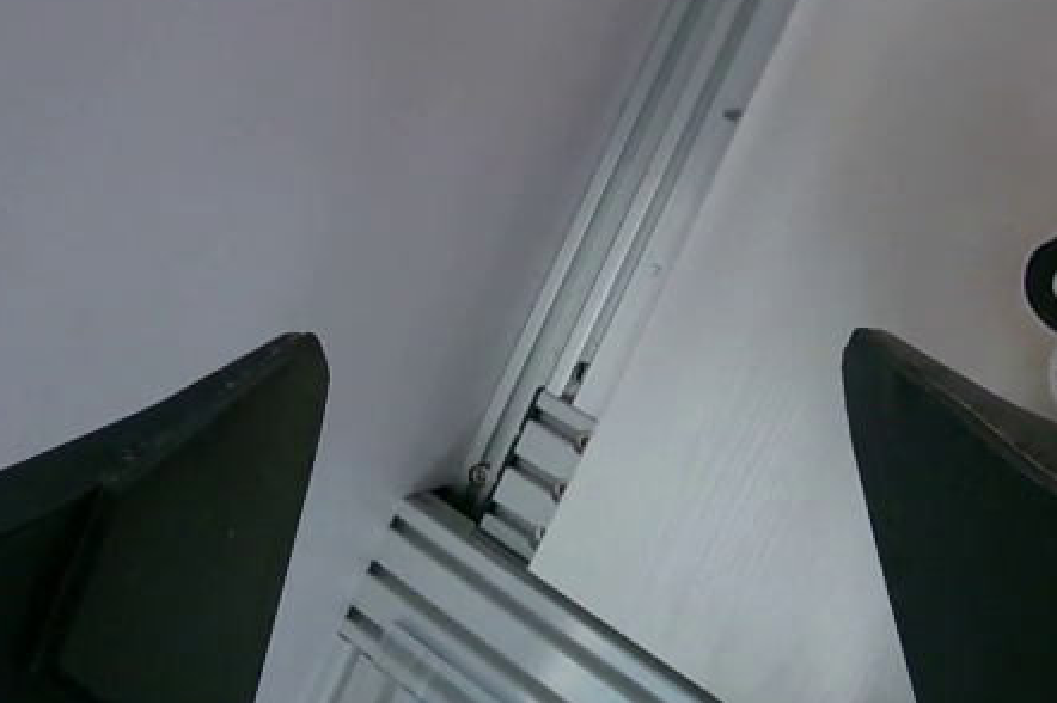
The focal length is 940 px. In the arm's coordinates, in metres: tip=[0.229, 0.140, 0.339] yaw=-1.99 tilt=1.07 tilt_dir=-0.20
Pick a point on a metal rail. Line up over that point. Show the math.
Metal rail: pixel (682, 113)
Spot straight below the gripper: (832, 370)
Gap right in the picture ≈ -0.076 m
Gap up in the picture ≈ 0.139 m
Picture right, in the arm's axes = (cos(yaw), sin(yaw)) = (cos(-1.99), sin(-1.99)) = (-0.407, -0.913)
Picture up, in the arm's axes = (-sin(yaw), cos(yaw)) = (0.913, -0.407)
Move = gap right × picture right + gap up × picture up = -0.076 × (-0.407, -0.913) + 0.139 × (0.913, -0.407) = (0.158, 0.013) m
New position = tip + move = (0.229, 0.140) + (0.158, 0.013) = (0.387, 0.153) m
Distance to move = √(0.158² + 0.013²) = 0.159 m
Lined up before the move (within 0.02 m)? 0.159 ≥ 0.02, so no
